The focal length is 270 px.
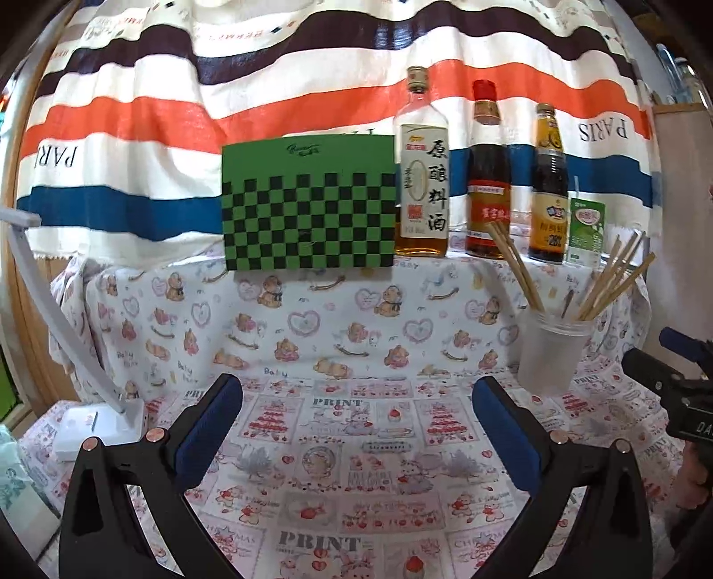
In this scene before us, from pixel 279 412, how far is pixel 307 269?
15.5cm

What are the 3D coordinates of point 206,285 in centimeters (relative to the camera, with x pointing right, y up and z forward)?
(-17.3, 1.4, 28.7)

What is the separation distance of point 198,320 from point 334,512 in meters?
0.261

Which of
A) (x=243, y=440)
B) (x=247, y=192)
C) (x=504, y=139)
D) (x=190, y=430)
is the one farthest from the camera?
(x=504, y=139)

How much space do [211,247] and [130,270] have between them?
0.125m

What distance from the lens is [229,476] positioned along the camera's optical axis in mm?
172

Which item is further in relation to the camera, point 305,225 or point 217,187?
point 217,187

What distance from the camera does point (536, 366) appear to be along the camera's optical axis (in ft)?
0.868

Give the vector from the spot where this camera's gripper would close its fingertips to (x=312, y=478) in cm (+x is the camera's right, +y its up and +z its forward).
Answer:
(-3.4, -10.9, 5.1)

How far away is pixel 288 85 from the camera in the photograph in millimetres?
259

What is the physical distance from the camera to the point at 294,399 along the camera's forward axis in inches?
11.26

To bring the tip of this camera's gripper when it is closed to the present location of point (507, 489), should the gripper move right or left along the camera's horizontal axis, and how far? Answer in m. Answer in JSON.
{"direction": "right", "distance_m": 0.122}

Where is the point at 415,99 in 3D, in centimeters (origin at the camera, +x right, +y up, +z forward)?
(7.7, 24.8, 27.1)

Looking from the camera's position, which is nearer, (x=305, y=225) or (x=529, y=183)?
(x=305, y=225)

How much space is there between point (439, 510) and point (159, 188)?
438mm

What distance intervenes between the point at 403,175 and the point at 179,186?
0.277m

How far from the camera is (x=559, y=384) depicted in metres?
0.249

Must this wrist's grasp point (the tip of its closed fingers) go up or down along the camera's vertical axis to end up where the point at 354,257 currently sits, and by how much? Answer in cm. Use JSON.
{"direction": "up", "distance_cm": 7.4}

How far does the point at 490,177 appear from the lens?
0.292 meters

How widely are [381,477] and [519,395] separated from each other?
19.9 cm

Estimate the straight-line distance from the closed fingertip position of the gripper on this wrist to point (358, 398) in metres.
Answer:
0.177

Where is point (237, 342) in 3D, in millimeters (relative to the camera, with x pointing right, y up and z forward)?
(-142, -54, 307)

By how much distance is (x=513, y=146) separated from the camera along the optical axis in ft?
0.998

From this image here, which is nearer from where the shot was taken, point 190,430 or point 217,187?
point 190,430

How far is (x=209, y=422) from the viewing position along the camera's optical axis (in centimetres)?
7.6

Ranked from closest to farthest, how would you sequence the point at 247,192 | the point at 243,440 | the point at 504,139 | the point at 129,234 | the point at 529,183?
the point at 243,440 → the point at 247,192 → the point at 129,234 → the point at 504,139 → the point at 529,183

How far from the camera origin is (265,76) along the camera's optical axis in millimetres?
246
